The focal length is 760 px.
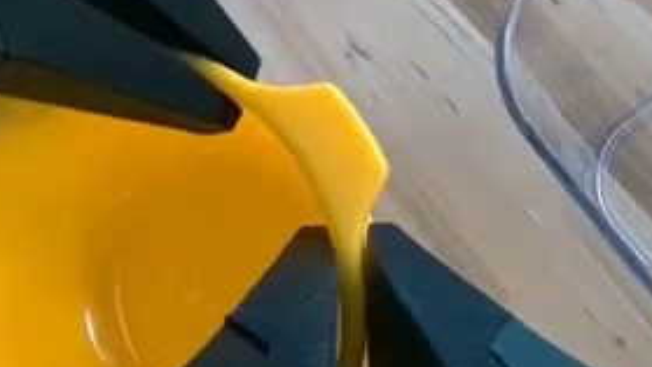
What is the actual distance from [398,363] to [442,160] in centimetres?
18.7

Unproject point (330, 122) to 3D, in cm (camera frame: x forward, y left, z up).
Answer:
(10.3, 0.0, 0.8)

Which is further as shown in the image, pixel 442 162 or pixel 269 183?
pixel 442 162

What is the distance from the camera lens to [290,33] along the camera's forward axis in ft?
0.96

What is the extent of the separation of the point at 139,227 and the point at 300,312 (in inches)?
2.59

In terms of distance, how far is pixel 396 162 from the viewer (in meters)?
0.27

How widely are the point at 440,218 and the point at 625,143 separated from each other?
0.06 meters

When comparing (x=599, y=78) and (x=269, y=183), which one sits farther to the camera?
(x=599, y=78)

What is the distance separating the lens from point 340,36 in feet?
0.94

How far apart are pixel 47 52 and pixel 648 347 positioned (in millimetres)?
199

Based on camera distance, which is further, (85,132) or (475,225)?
(475,225)

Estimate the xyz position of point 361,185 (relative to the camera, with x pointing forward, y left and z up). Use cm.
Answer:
(10.2, -0.4, 0.0)

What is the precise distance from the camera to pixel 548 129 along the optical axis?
253mm

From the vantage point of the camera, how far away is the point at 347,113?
10.3cm

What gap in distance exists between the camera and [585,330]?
0.24 metres

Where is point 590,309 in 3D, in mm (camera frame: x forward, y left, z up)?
(237, -79, -37)

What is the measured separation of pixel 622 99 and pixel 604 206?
3.6cm

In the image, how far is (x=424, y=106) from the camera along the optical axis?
269mm

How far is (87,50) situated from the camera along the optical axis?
93 millimetres

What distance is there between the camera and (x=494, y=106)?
0.856ft

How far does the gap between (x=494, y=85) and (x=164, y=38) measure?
178 millimetres
